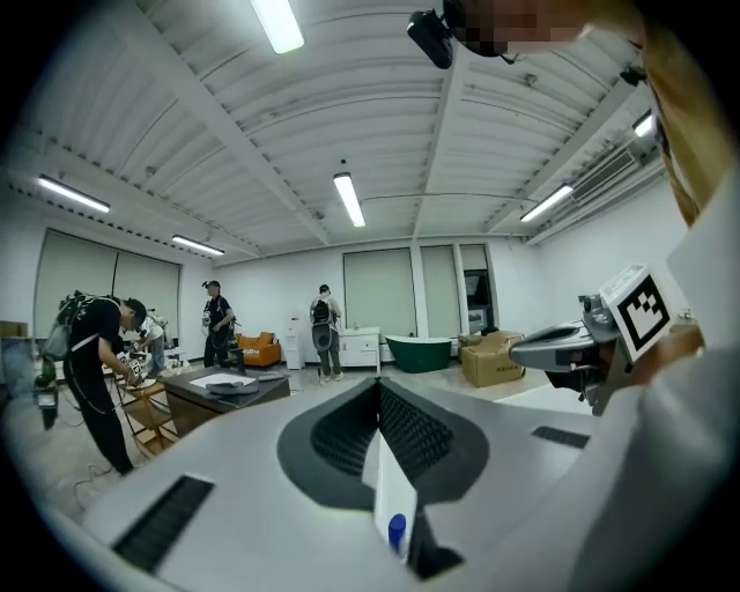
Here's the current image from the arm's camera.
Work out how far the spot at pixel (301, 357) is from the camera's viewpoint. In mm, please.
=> approx. 3479 mm
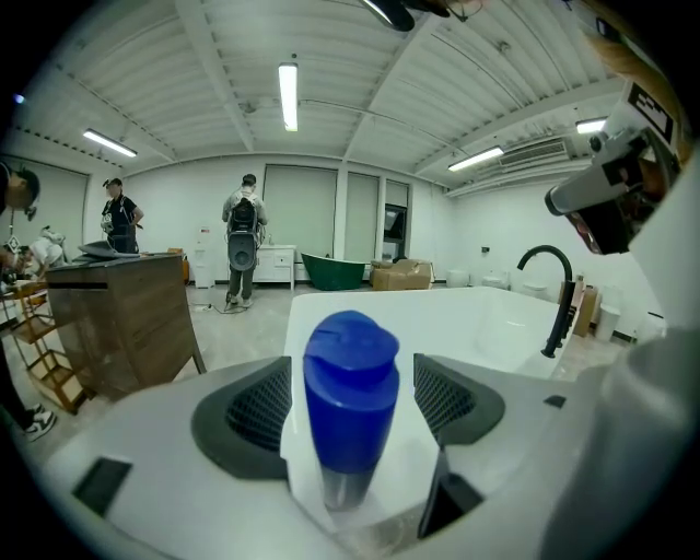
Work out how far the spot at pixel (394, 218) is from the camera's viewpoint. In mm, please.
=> approx. 3900 mm
